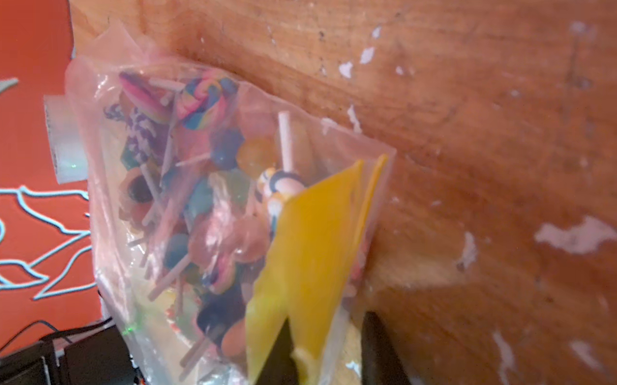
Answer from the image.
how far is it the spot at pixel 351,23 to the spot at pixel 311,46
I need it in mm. 17
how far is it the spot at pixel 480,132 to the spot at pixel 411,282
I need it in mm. 41
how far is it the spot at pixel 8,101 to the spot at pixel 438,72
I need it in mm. 629
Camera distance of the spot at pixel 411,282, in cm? 8.7
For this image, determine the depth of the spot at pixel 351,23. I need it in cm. 8.3
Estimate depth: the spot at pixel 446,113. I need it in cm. 6.8
